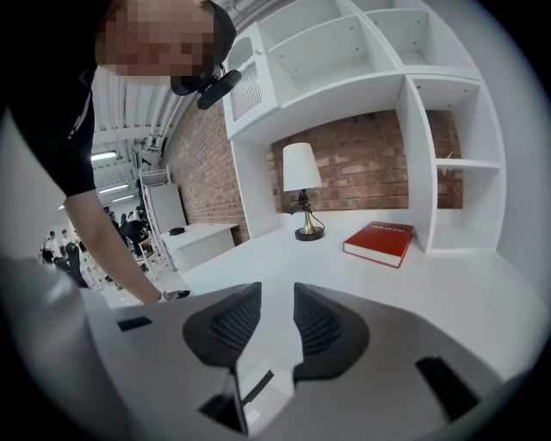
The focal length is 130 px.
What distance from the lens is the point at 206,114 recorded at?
1.141 meters

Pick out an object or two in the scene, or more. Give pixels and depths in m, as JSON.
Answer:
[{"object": "red book", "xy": [379, 243], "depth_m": 0.320}, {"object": "lamp", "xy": [301, 185], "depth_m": 0.451}]

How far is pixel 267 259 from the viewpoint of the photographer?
1.442ft

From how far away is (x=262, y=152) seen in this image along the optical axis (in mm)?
727

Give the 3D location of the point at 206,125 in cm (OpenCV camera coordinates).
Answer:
(-78.9, -106.4, 118.3)

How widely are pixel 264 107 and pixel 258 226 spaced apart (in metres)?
0.553

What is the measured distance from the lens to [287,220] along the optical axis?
785 mm

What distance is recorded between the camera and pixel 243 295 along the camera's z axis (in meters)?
0.085

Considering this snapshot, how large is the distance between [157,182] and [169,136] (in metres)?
1.154

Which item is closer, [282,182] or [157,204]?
[282,182]

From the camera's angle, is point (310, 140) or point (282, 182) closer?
point (310, 140)

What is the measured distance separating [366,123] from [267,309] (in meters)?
0.809

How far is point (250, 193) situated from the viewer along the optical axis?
660mm

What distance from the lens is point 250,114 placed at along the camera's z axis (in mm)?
435

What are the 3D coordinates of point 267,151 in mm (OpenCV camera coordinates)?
(-58, -462, 825)

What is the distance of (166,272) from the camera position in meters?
2.074

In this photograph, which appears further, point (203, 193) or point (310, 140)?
point (203, 193)

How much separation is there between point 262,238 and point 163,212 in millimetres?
2288
